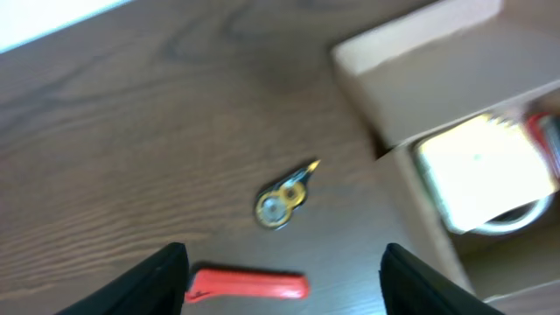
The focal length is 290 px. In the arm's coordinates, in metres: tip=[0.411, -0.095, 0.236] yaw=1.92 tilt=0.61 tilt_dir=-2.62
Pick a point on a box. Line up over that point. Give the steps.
Box: at (429, 210)
Where the gripper would land: (305, 217)
Error right in the image ≈ 0.102 m
Error up in the image ≈ 0.013 m
Image right, in the arm's axes = (cos(yaw), sin(yaw)) = (cos(1.92), sin(1.92)) = (-0.342, 0.940)
Image up, in the arm's axes = (-sin(yaw), cos(yaw)) = (-0.940, -0.342)
Move = error right * image right + error up * image up = 0.102 * (-0.342, 0.940) + 0.013 * (-0.940, -0.342) = (-0.047, 0.091) m
Goal = tip + move = (0.411, -0.095) + (-0.047, 0.091) = (0.364, -0.004) m
Distance to move = sqrt((-0.047)^2 + 0.091^2) = 0.102 m
Lined up to begin with (within 0.02 m)? 0.102 >= 0.02, so no
